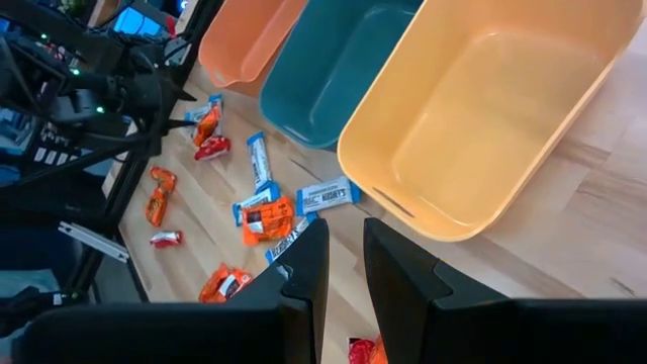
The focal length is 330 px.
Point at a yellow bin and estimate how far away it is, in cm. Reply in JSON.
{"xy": [492, 75], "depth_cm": 29.6}
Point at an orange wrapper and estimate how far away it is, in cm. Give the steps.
Location: (268, 217)
Edges: (263, 205), (272, 239)
Apparent span = sqrt((272 - 263)^2 + (239 - 205)^2) = 35 px
Actual span: about 4.5 cm
Depth = focal length * actual span / apparent span = 330 * 4.5 / 35 = 42.4 cm
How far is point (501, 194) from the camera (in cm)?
27.0
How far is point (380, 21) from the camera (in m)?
0.387
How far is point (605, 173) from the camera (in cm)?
23.7
